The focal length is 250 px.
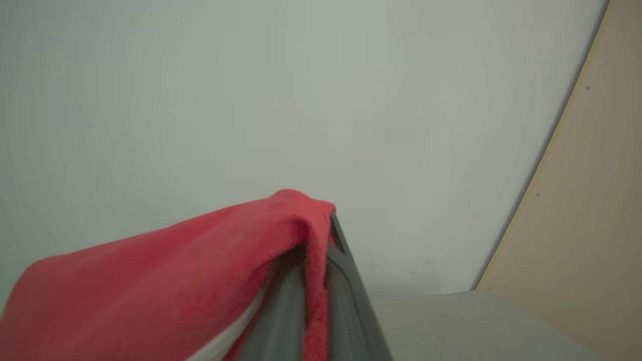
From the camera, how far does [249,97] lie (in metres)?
0.503

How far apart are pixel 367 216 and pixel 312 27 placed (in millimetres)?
494

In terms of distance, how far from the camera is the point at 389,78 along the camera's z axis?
599 millimetres

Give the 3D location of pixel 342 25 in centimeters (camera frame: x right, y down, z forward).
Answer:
(4.6, -37.5, 51.8)

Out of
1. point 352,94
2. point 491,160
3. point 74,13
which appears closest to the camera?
point 74,13

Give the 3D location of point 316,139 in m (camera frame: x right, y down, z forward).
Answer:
(-0.011, -0.144, 0.587)

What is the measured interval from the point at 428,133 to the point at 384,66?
9.14 inches

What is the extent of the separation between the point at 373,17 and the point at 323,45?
13.7 centimetres

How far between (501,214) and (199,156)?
94.8 centimetres

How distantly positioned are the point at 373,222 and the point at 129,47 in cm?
68.0

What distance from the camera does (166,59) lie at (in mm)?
431

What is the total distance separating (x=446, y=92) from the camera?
67.2cm

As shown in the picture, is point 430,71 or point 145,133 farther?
point 430,71

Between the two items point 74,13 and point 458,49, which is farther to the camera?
point 458,49

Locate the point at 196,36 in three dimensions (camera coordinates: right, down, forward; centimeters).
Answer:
(-22.5, -29.8, 43.6)

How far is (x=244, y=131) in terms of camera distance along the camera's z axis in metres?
0.522

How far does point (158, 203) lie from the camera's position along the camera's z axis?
0.509 meters

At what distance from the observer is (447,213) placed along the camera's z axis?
33.79 inches

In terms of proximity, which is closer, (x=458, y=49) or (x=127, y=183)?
(x=127, y=183)

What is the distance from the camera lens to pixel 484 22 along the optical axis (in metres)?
0.633

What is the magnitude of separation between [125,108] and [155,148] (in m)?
0.083

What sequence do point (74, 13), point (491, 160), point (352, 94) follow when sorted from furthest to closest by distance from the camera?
point (491, 160), point (352, 94), point (74, 13)

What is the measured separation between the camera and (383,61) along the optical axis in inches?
22.86
